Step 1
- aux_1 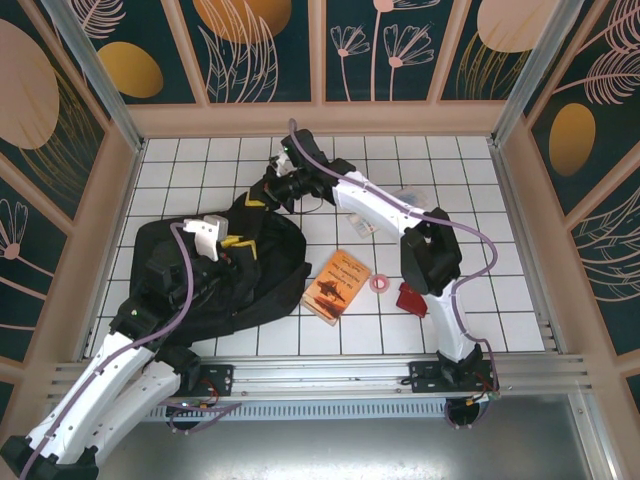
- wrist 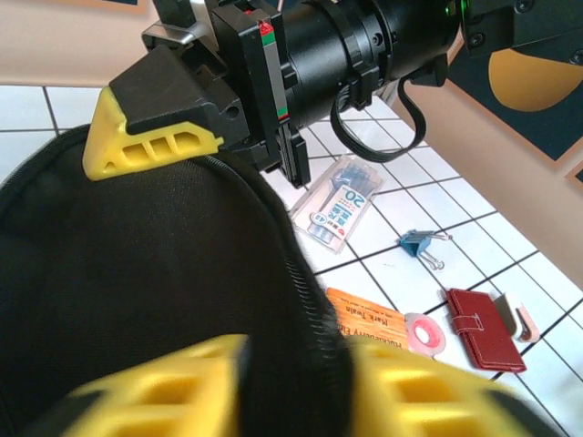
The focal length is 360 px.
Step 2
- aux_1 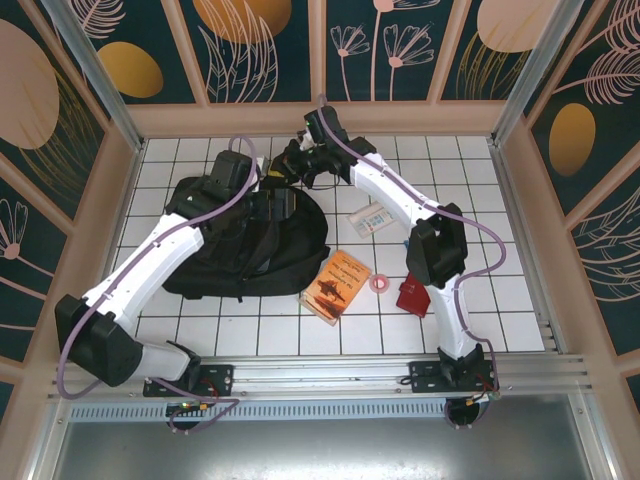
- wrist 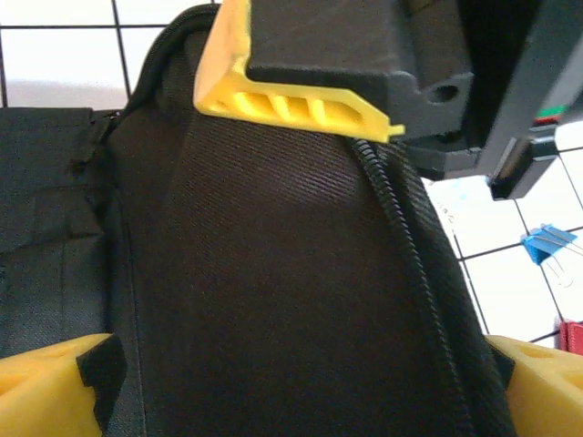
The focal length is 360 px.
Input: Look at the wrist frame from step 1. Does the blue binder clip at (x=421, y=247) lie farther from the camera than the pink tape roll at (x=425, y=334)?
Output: yes
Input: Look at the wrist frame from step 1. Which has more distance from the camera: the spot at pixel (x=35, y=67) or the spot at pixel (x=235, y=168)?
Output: the spot at pixel (x=35, y=67)
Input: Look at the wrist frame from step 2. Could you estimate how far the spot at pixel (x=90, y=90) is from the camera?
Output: around 32.9 centimetres
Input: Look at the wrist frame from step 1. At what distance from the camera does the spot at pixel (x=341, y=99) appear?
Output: around 18.2 centimetres
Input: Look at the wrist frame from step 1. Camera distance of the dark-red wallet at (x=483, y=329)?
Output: around 44.5 centimetres
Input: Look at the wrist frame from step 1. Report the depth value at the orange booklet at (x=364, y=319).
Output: around 38.9 centimetres
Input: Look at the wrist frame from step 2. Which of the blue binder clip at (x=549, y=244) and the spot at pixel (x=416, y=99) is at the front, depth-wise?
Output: the spot at pixel (x=416, y=99)
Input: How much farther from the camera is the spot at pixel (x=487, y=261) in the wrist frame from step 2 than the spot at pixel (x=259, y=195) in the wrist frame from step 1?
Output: 24.6 centimetres
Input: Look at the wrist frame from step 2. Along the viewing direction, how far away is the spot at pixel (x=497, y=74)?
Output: around 6.9 centimetres
